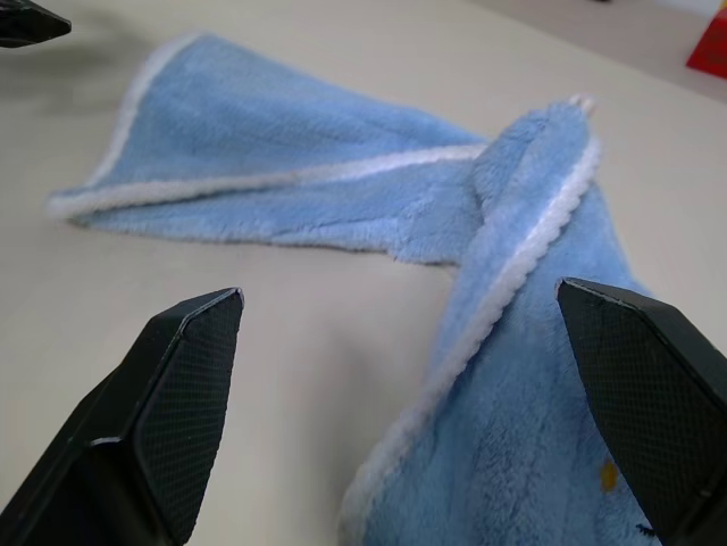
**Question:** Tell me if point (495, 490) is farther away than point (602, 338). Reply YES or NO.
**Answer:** YES

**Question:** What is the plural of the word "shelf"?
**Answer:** Shelves

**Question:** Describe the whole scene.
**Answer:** A fuzzy light blue towel with white trim lies twisted and folded on a pale, plain surface. Two dark gripper fingers reach in from the lower left and right, and part of another dark object shows at the upper left. A small piece of something red is visible at the upper right edge.

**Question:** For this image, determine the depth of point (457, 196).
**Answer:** 20.7 cm

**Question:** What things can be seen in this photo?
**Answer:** A blue towel with white edging, black gripper fingers, a pale surface, and a bit of something red.

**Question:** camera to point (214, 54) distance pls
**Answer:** 24.6 cm

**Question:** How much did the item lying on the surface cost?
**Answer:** The photo can't tell me that.

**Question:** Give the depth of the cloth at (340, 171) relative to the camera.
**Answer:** 22.3 cm

